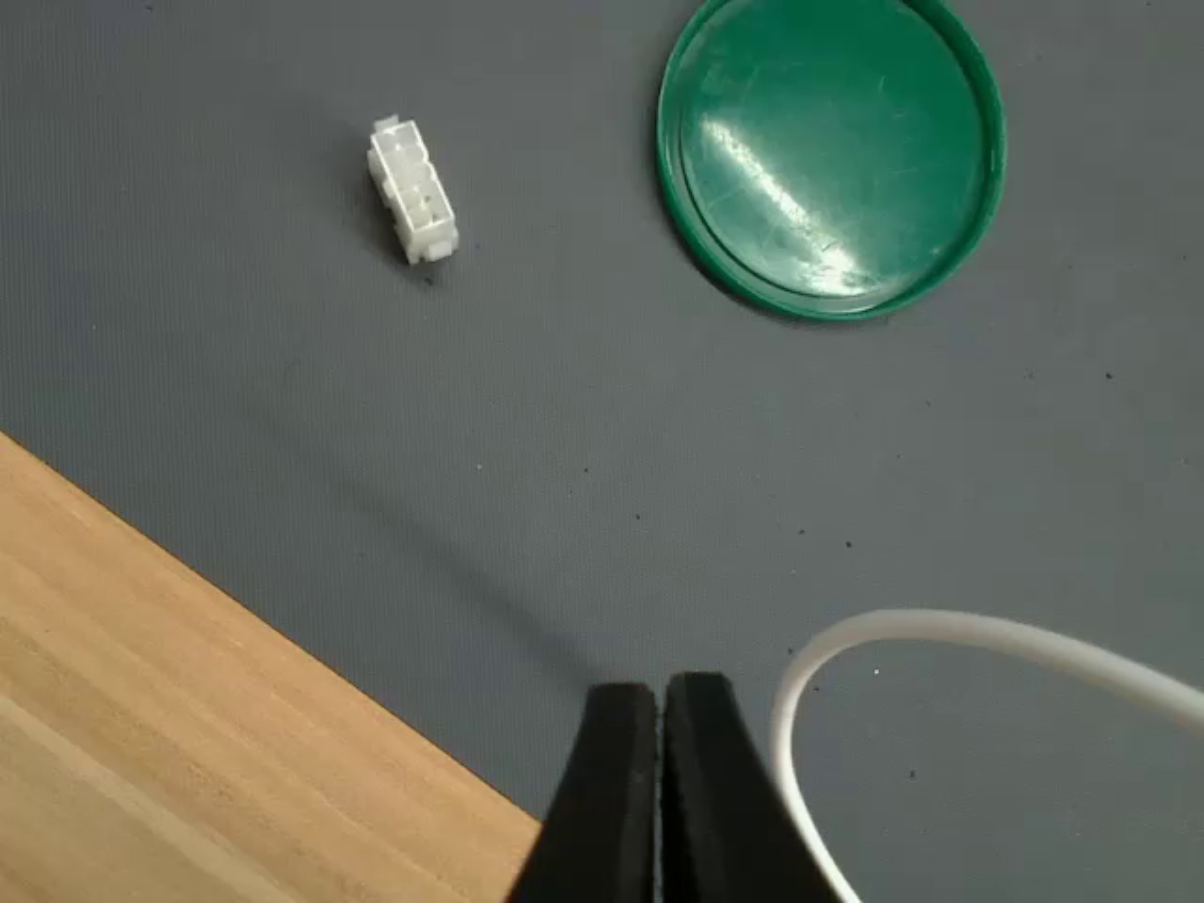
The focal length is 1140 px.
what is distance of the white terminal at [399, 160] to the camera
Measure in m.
0.239 metres
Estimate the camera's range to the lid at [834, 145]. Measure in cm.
27.2 centimetres
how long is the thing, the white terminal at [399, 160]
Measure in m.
0.032 metres
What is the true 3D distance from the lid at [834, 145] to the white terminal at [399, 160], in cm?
10.4 centimetres
